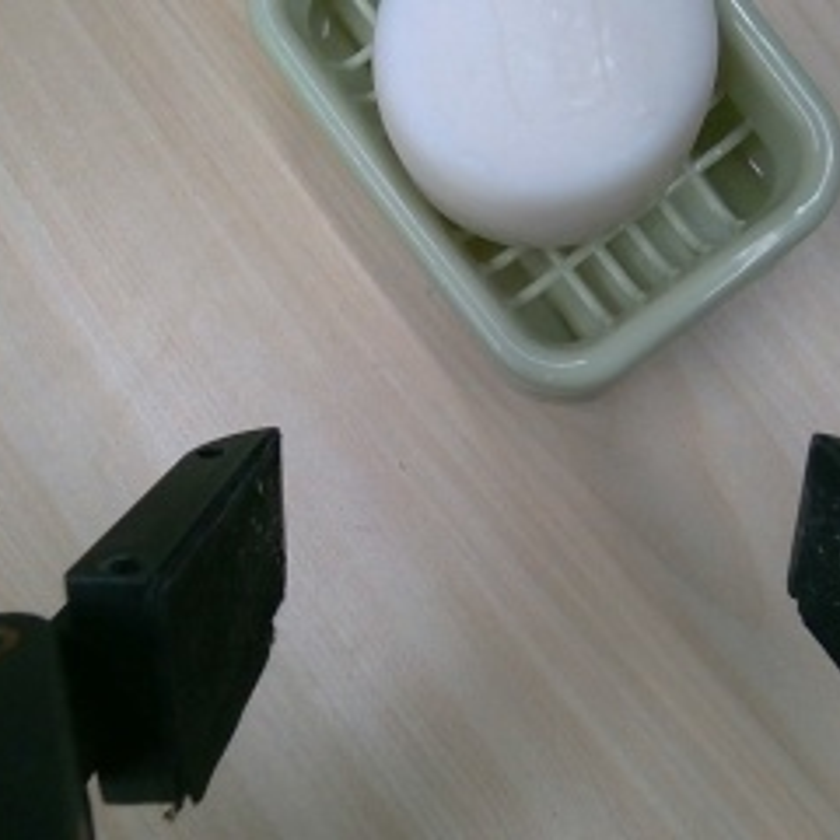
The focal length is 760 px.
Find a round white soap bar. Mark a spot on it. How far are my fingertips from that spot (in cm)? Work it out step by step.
Where the fingertips would meet: at (524, 464), depth ≈ 11.2 cm
Round white soap bar: at (544, 96), depth ≈ 13.7 cm
Ahead = object depth - fingertip depth = 13.7 - 11.2 = 2.5 cm
Right of the fingertips ≈ 0.6 cm
Down from the fingertips ≈ -6.5 cm
Distance = √(ahead² + right² + down²) = √(2.5² + 0.6² + (-6.5)²) = 7.0 cm
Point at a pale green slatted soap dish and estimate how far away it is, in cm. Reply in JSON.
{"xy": [572, 309], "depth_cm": 17.7}
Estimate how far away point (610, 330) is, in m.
0.159
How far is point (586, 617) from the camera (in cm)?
18.9
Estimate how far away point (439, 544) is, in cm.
19.3
